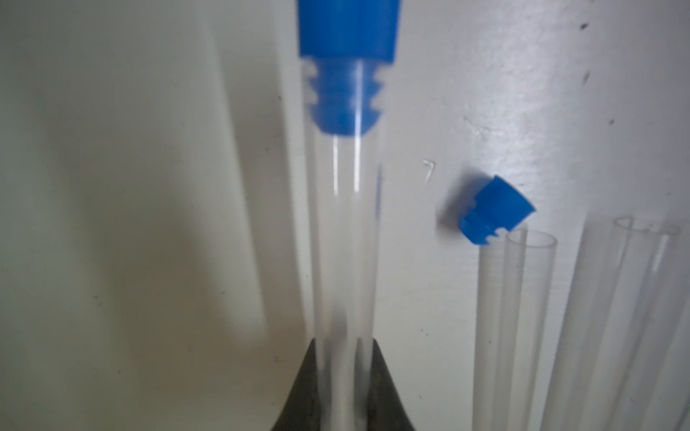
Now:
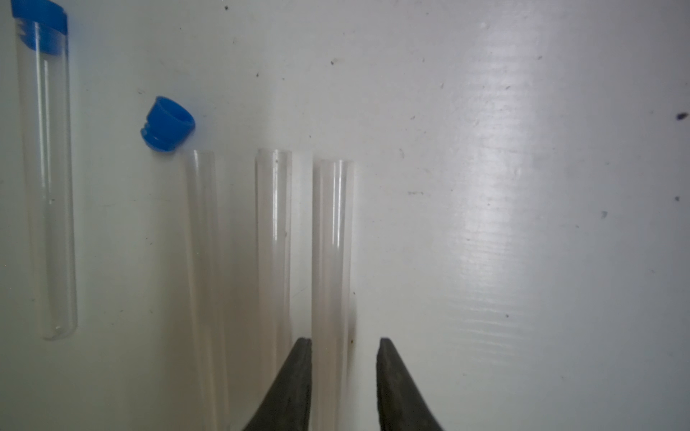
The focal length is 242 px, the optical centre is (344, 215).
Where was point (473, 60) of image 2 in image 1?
out of view
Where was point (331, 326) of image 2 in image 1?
[630, 388]
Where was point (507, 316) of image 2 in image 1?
out of view
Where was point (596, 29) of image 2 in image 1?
out of view
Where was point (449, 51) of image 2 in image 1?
out of view
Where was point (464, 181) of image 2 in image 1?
out of view
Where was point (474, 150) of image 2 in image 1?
out of view
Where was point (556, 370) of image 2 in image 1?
out of view
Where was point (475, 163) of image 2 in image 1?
out of view
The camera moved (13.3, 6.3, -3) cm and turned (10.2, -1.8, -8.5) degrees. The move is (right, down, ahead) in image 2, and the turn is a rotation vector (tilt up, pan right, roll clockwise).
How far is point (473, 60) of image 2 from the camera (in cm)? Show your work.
Same point in image 1: out of view, so can't triangulate
Estimated depth ~ 10.2 cm
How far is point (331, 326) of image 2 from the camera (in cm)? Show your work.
Same point in image 1: (630, 388)
Lens distortion: small, but non-square pixels can throw off triangulation
Estimated depth ~ 12.4 cm
